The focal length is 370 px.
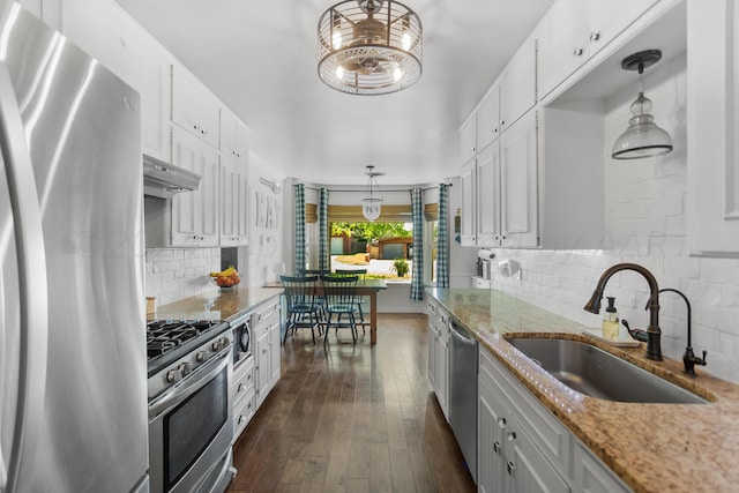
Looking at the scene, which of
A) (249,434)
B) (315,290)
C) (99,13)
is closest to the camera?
(99,13)

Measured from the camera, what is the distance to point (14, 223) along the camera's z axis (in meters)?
0.61

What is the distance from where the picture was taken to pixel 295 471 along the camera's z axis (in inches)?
85.2

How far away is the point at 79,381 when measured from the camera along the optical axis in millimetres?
781

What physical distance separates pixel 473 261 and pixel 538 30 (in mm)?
4999

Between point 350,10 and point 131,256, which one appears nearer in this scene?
point 131,256

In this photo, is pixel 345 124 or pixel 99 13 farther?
pixel 345 124

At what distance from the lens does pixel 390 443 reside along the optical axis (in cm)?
245

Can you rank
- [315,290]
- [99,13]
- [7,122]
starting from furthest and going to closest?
[315,290] > [99,13] > [7,122]

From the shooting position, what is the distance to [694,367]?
4.20ft

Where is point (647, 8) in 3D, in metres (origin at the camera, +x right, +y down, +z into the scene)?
(0.86, -0.74, 1.16)

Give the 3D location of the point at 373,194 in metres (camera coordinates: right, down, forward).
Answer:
(0.08, -0.97, 6.98)

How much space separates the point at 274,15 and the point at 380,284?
3807 millimetres

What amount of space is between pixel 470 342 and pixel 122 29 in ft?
7.48

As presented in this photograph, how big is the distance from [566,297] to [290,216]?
17.0 feet

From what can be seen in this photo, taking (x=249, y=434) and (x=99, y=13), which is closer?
(x=99, y=13)

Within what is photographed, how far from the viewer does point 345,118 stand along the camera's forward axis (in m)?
3.27

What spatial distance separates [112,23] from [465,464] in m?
2.92

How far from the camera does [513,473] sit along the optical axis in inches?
52.9

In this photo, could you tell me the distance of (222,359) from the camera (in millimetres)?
1981

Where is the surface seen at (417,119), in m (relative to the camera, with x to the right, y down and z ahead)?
(0.42, -1.11, 3.26)

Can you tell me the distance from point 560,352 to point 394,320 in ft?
15.3

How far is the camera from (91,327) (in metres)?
0.82
